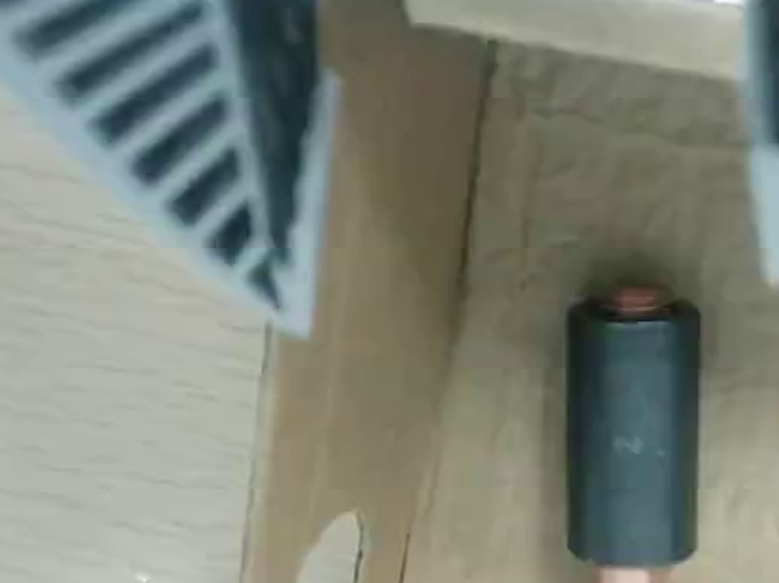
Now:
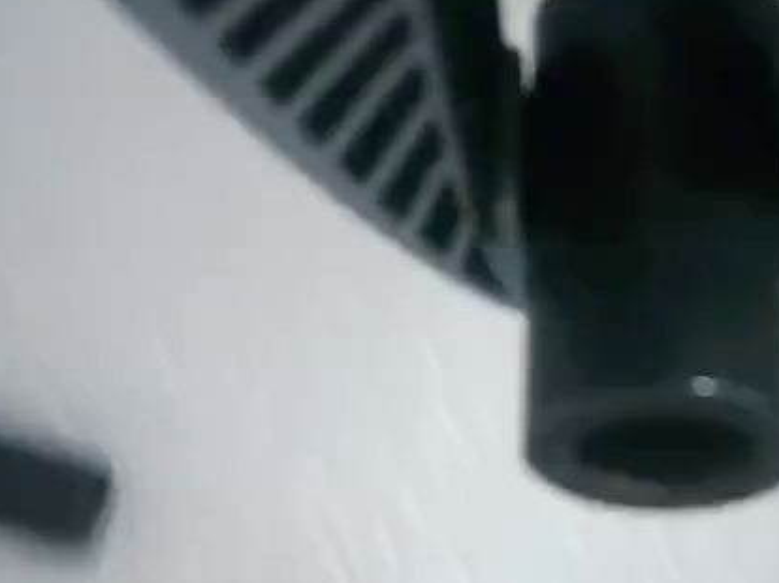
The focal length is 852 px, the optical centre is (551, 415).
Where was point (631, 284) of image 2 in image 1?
moved
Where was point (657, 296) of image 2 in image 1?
moved
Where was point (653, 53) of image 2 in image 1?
moved
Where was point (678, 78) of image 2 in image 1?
moved
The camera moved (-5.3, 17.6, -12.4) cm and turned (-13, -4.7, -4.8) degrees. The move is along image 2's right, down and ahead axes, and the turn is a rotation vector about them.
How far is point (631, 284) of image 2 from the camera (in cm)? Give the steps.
Match in image 1: it moved, so can't triangulate
Estimated depth ≈ 8.0 cm
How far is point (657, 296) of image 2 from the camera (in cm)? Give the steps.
Match in image 1: it moved, so can't triangulate
Estimated depth ≈ 7.9 cm
